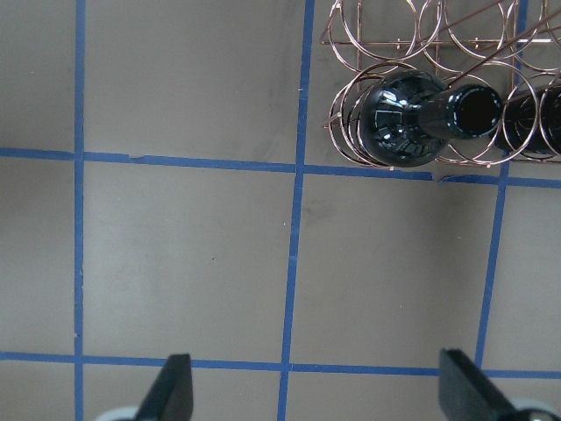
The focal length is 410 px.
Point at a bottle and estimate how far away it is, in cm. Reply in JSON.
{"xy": [409, 117], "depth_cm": 27.2}
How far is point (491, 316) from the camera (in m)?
0.49
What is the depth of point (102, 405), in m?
0.49
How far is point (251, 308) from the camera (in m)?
0.48
